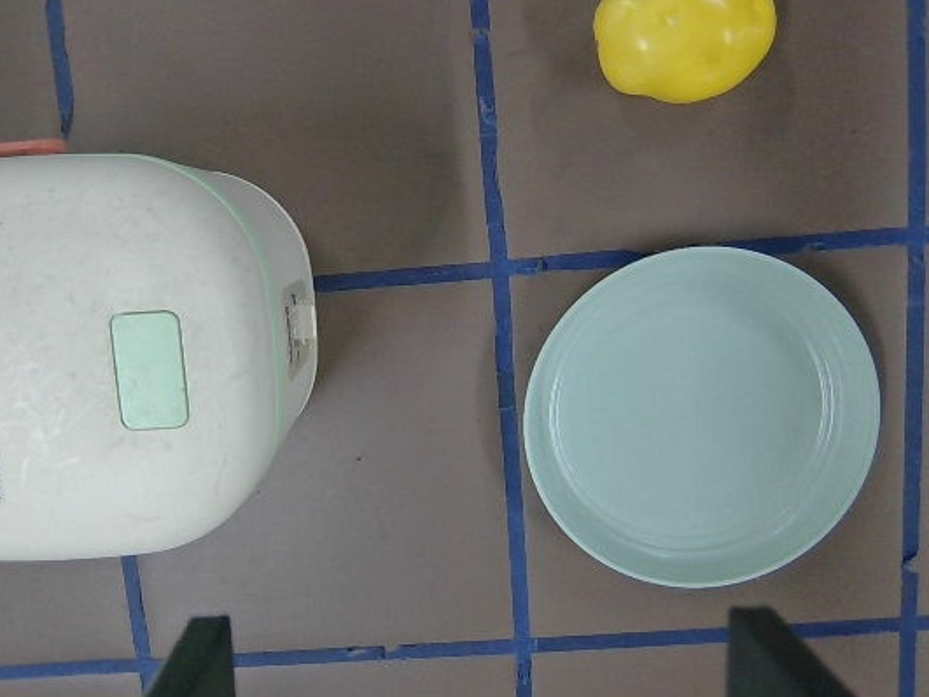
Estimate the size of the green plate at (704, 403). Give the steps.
Physical size ≈ 20.4 cm
Endpoints: (525, 416), (879, 416)
Apparent size = 879 - 525 = 354 px
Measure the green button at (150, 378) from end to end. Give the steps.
Physical size ≈ 4.5 cm
Endpoints: (143, 311), (156, 428)
Apparent size = sqrt((156 - 143)^2 + (428 - 311)^2) = 118 px
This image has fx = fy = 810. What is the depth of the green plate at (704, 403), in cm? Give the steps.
Distance = focal length * physical size / apparent size = 810 * 20.4 / 354 = 46.7 cm
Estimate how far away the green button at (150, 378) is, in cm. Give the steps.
Distance = focal length * physical size / apparent size = 810 * 4.5 / 118 = 30.9 cm
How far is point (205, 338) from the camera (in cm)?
30.8
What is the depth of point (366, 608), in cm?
52.1
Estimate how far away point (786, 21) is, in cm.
45.3
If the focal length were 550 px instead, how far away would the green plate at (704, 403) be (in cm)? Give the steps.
Distance = focal length * physical size / apparent size = 550 * 20.4 / 354 = 31.7 cm
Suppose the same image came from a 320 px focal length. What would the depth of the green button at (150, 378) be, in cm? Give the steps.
Distance = focal length * physical size / apparent size = 320 * 4.5 / 118 = 12.2 cm
